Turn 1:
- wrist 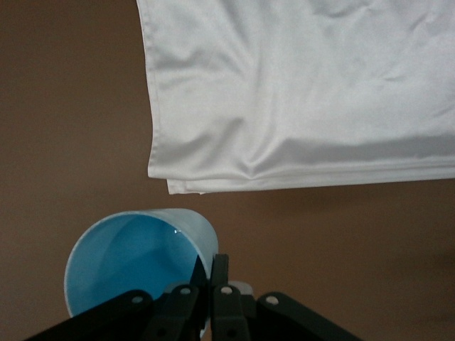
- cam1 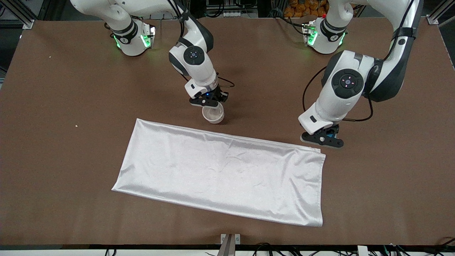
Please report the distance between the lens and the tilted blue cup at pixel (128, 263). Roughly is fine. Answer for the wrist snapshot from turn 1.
18cm
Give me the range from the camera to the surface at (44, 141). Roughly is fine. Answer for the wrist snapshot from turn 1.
41cm
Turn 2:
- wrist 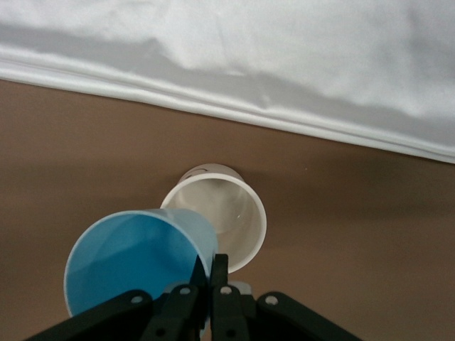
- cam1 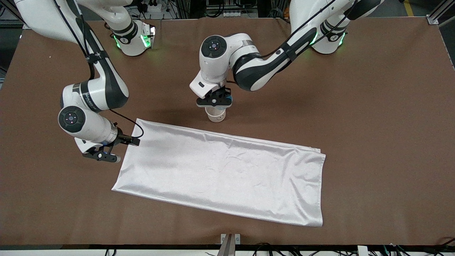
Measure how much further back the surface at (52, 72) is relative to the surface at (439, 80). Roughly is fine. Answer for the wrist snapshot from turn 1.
6cm
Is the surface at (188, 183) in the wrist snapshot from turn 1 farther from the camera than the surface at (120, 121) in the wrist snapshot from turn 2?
yes
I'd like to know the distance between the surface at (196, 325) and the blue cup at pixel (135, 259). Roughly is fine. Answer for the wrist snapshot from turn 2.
9cm
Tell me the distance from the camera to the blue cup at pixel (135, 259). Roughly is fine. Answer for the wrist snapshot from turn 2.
19cm
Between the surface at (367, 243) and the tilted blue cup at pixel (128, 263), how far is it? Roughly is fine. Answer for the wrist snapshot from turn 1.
32cm
